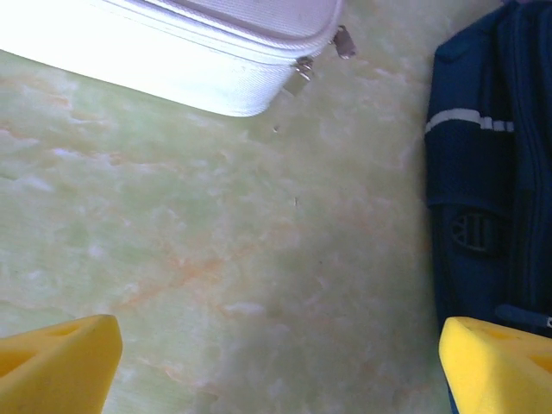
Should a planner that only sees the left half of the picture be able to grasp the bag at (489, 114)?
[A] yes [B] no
B
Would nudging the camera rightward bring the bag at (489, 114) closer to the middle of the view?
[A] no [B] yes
B
